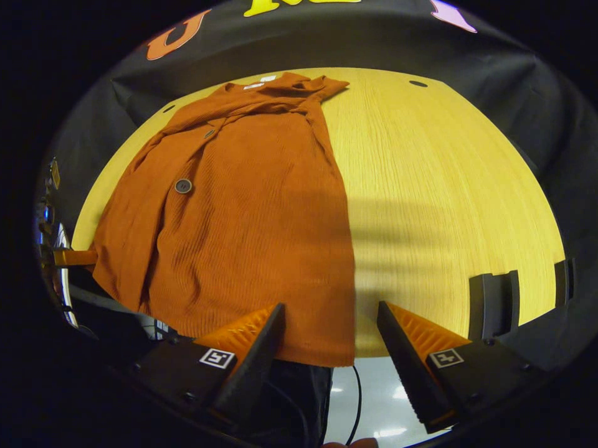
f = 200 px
Where along the depth axis is pixel column 304, row 346, counting from the camera?
Approx. 4.8 in
The rust-orange ribbed cardigan located at column 243, row 218 — depth?
Approx. 7.3 in
dist the rust-orange ribbed cardigan located at column 243, row 218 to pixel column 311, row 216?
Approx. 2.5 in
Give me the range from the camera to pixel column 311, row 216.
Approx. 7.1 in
Find the depth of pixel column 193, row 333.
Approx. 5.0 in
How far does pixel column 350, row 338 lie from the point of view of this shot?
Approx. 4.8 in
Relative to the camera, is pixel column 266, row 208 farther off than pixel column 250, row 316? True or false?
True
